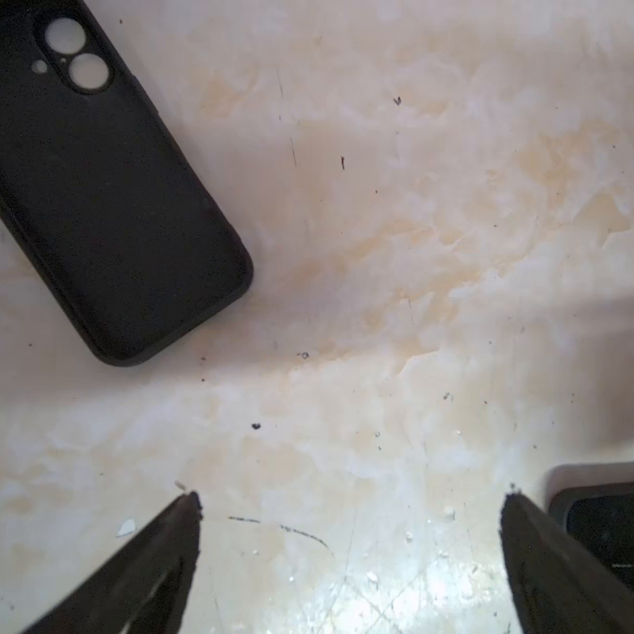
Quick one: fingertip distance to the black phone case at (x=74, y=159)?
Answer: ~177 millimeters
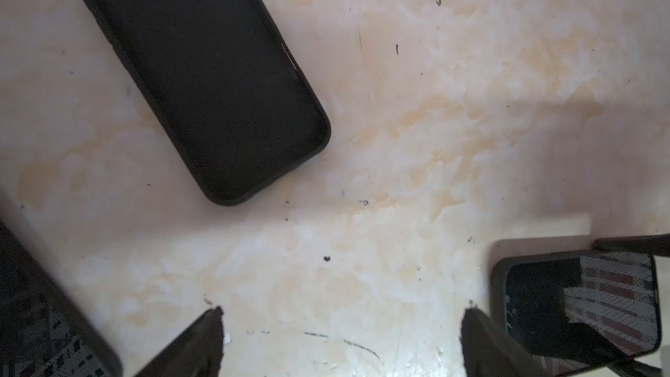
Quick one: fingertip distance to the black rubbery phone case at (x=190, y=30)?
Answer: ~152 millimeters
